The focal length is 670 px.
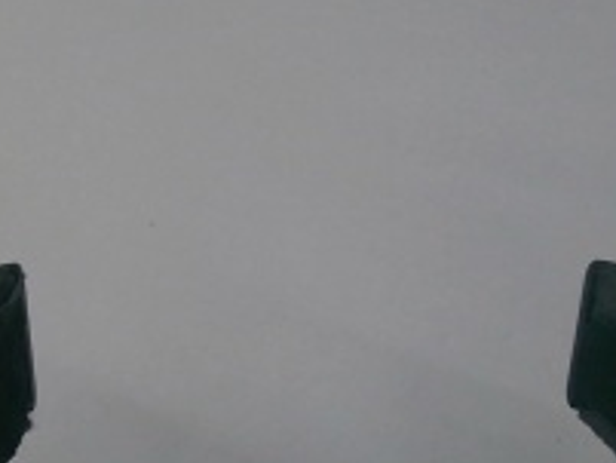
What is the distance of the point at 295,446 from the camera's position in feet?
0.48

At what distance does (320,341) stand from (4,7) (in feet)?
0.79

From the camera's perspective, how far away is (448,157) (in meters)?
0.23

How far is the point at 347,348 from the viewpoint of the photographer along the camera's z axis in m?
0.17

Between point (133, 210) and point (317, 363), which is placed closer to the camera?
point (317, 363)

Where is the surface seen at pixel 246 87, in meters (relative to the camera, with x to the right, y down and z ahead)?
(-0.024, -0.055, 0.255)

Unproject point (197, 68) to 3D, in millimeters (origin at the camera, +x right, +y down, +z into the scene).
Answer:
(-44, -64, 264)

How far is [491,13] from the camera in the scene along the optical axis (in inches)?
12.04

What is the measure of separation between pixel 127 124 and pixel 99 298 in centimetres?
8.4

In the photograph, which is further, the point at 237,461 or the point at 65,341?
the point at 65,341

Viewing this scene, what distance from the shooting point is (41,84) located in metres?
0.25

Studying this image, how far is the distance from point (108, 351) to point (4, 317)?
0.09 metres

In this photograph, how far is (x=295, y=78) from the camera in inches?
10.28

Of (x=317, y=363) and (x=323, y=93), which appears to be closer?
(x=317, y=363)

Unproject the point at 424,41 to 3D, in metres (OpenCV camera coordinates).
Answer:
(0.047, -0.079, 0.286)

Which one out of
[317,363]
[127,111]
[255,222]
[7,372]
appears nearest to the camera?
[7,372]

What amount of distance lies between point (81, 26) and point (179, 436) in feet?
0.70

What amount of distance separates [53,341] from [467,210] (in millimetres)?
125

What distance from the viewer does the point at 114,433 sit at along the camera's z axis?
0.475 feet

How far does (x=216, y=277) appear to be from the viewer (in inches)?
7.14

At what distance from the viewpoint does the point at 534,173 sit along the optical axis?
0.726 ft

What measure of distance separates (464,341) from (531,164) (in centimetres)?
8.2

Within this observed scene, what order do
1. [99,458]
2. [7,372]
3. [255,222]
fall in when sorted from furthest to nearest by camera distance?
[255,222], [99,458], [7,372]
